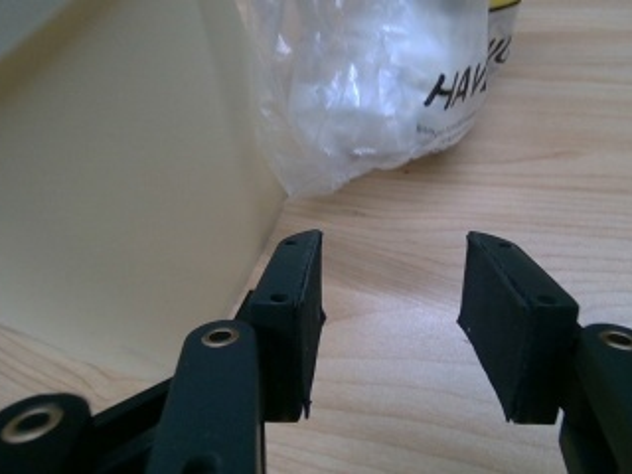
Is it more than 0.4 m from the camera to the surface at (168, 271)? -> nope
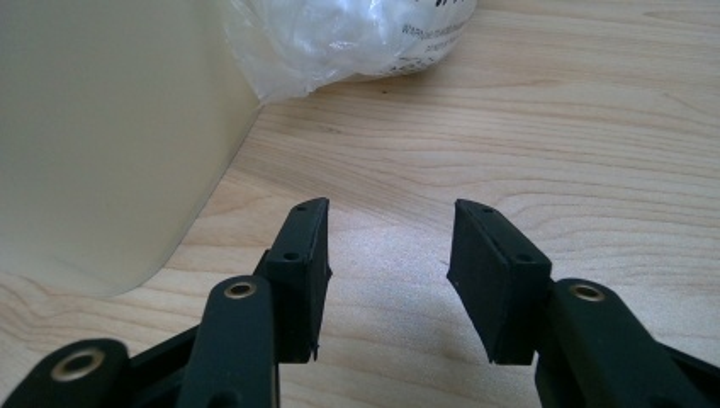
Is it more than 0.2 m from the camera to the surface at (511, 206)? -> nope
